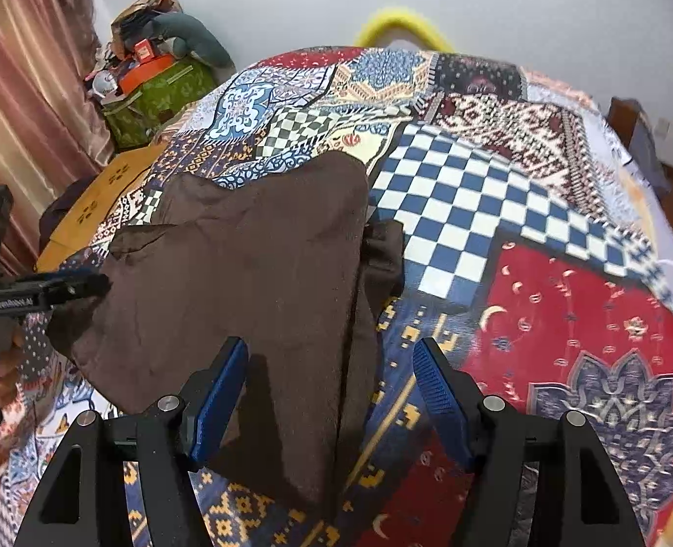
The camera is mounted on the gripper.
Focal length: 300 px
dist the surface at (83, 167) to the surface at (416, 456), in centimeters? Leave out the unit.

184.6

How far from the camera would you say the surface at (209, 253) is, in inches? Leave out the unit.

6.8

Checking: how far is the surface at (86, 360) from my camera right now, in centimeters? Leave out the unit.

15.9

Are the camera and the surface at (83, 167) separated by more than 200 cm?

No.

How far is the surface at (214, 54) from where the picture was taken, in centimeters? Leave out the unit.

111.7

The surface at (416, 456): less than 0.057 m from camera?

No.

